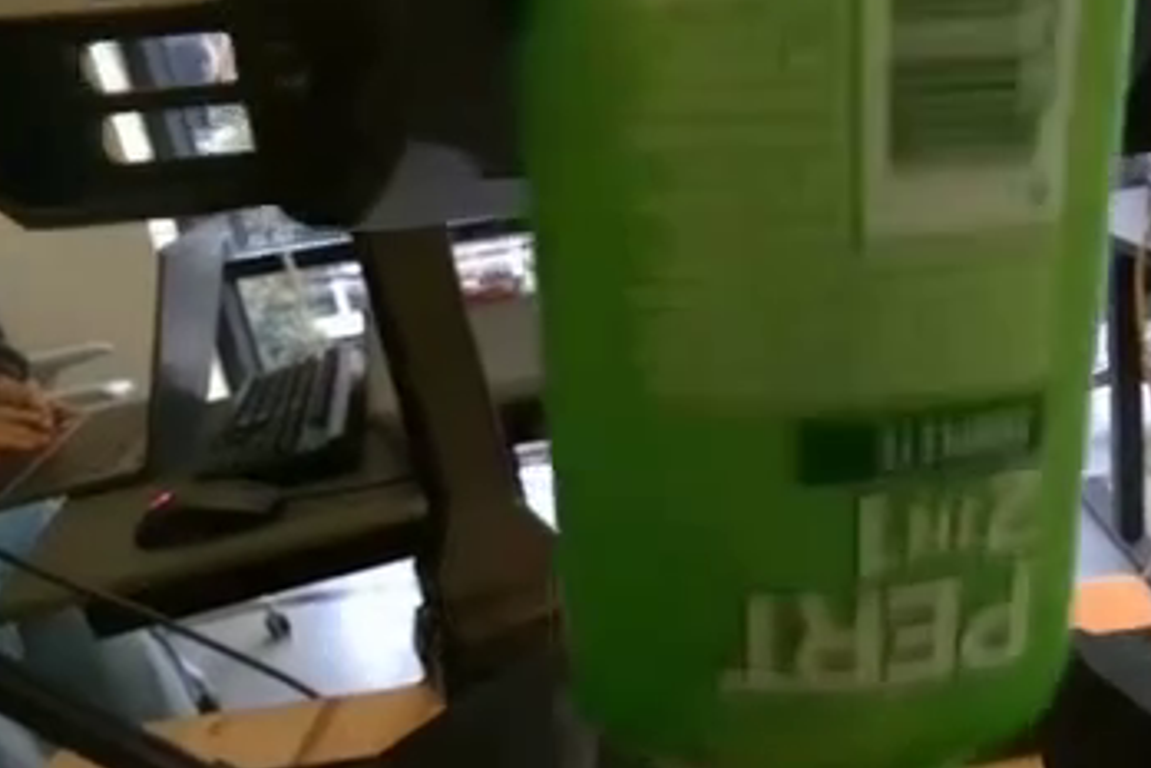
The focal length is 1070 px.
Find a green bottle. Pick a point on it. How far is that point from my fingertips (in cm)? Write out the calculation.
Where the fingertips would meet: pixel (836, 665), depth ≈ 10.9 cm
Green bottle: pixel (831, 54), depth ≈ 5.9 cm
Ahead = object depth - fingertip depth = 5.9 - 10.9 = -5.0 cm
Right of the fingertips ≈ -0.5 cm
Down from the fingertips ≈ -4.2 cm
Straight-line distance = √(ahead² + right² + down²) = √((-5.0)² + (-0.5)² + (-4.2)²) = 6.5 cm
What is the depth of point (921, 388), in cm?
6.7
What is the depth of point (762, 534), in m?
0.070
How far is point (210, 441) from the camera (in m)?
1.090
